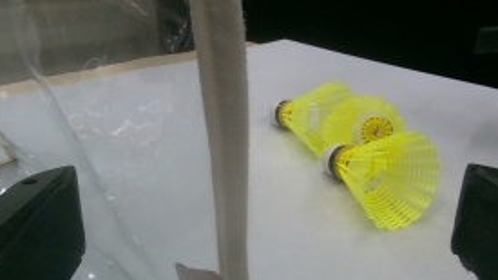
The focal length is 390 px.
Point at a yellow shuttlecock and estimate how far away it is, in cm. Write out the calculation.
Location: (388, 168)
Endpoints: (377, 139), (396, 228)
Span in the image = √((396 − 377)² + (228 − 139)²) = 91 px
Physical span ≈ 6.1 cm
Depth = focal length × physical span / span in the image = 390 × 6.1 / 91 = 26.1 cm
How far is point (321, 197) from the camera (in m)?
0.29
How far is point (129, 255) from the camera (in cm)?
22.8
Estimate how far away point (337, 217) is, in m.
0.27
